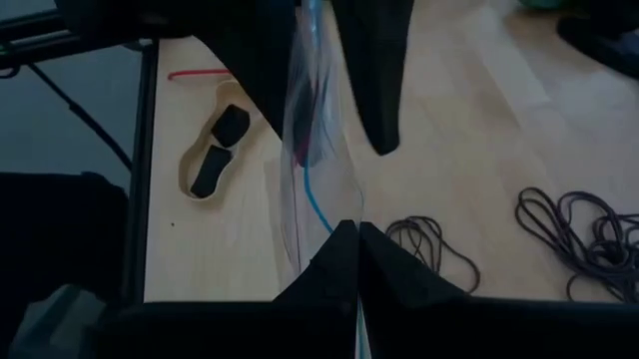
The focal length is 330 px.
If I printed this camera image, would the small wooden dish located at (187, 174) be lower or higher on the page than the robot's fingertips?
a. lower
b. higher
b.
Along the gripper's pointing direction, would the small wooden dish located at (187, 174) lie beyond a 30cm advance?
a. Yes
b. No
b.
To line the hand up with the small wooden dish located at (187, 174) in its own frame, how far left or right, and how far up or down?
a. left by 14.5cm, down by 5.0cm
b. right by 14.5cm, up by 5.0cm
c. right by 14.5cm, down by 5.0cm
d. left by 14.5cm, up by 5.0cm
a.
